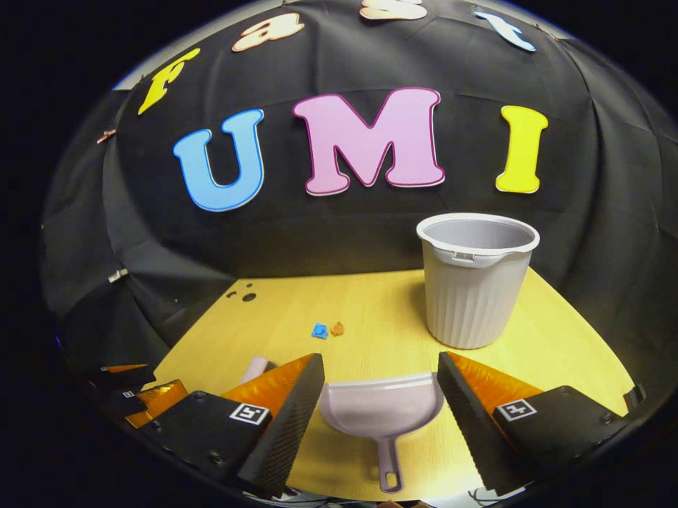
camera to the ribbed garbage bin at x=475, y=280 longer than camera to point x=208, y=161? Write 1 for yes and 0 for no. 0
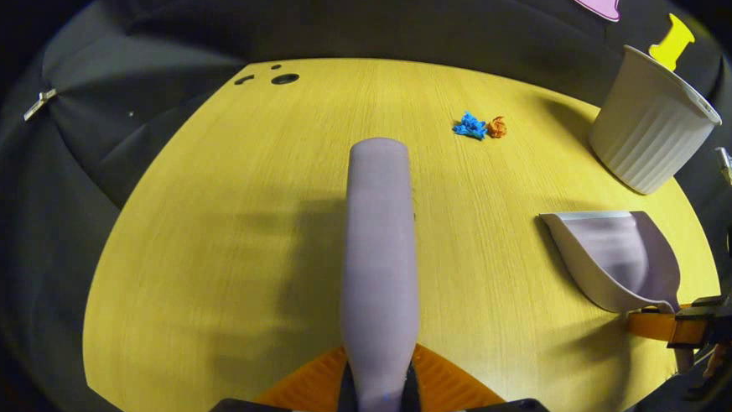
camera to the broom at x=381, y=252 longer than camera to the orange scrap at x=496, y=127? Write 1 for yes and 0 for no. 0
